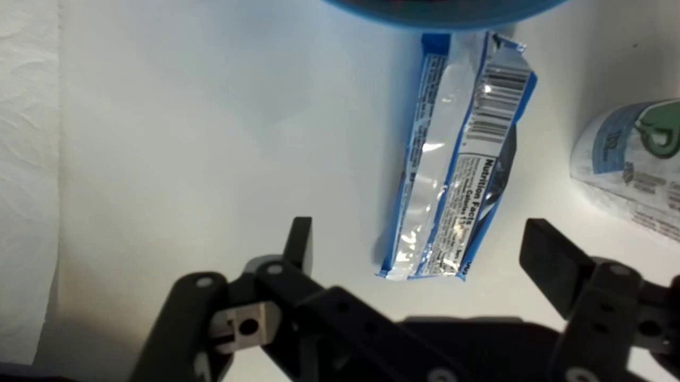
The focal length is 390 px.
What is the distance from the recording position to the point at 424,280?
8.49 inches

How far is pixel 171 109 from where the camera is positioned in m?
0.180

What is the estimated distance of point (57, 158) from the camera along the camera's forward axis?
0.178 m

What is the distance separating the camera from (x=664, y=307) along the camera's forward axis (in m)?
0.109

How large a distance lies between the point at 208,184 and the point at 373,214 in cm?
8.3

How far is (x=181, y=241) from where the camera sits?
194mm

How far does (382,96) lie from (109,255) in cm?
15.4

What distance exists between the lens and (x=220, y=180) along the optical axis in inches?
7.46

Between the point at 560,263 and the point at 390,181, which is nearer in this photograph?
the point at 560,263

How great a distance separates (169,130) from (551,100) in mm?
191

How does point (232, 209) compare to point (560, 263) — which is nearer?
point (560, 263)

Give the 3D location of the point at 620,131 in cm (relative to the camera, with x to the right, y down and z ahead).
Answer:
(12.9, -2.8, 18.2)

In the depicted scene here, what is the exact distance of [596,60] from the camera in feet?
0.655

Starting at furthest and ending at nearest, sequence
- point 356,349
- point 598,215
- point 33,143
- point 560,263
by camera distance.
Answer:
1. point 598,215
2. point 33,143
3. point 560,263
4. point 356,349

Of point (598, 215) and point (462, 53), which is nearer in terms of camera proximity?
point (462, 53)

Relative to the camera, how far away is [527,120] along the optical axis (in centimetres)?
20.3

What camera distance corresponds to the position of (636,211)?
170 millimetres

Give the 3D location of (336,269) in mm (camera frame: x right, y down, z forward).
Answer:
(-4, 41, 207)

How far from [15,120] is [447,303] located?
0.229 m

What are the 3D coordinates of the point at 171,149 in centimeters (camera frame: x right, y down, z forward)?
(-8.1, -2.0, 18.3)

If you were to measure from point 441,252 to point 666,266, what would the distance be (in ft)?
0.494

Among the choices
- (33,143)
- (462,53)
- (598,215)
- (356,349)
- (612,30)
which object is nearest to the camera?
(356,349)

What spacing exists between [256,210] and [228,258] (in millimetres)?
29
